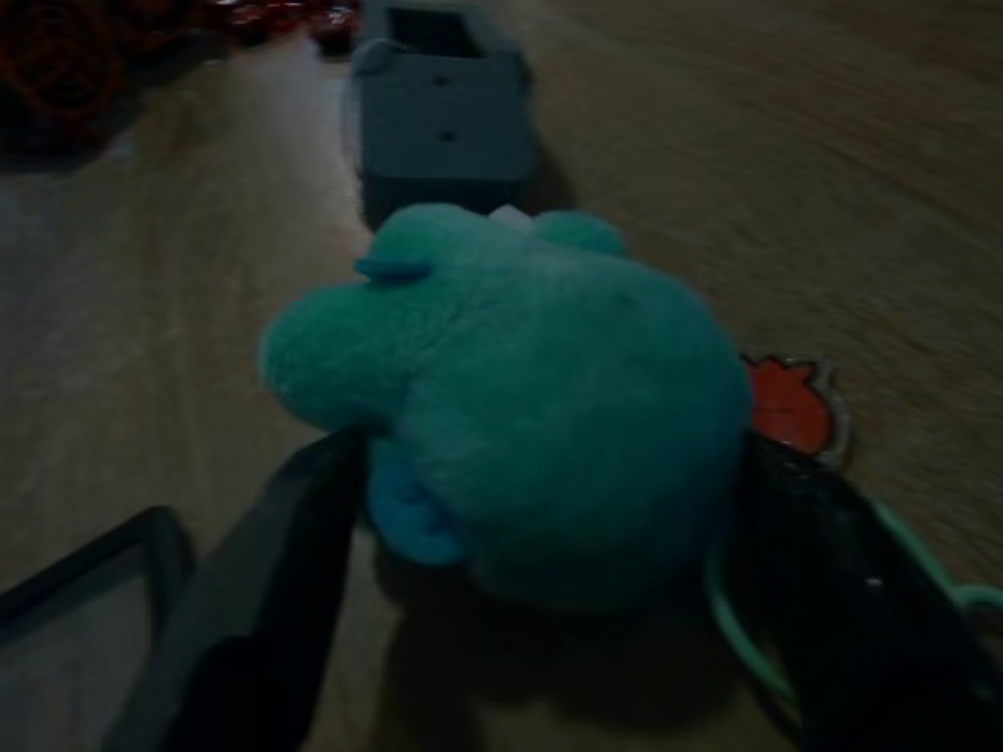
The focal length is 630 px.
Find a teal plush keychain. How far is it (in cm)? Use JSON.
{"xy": [533, 392], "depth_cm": 9.0}
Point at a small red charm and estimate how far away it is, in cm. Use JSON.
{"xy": [792, 403], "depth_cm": 13.7}
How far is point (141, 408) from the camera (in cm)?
15.5
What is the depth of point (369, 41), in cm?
19.4
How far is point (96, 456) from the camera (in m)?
0.147
